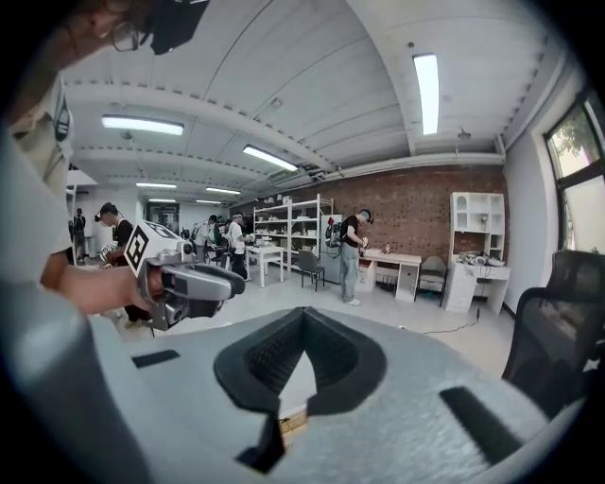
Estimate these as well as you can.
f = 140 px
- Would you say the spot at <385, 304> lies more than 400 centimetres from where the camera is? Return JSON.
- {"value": false}
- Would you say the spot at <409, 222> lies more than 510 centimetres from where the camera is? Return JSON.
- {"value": false}
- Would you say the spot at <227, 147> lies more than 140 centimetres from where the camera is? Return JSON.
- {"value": true}
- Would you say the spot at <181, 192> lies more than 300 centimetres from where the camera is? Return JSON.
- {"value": true}
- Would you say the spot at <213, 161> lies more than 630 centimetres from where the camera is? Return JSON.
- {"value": false}
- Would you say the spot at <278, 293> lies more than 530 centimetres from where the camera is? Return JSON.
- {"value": false}
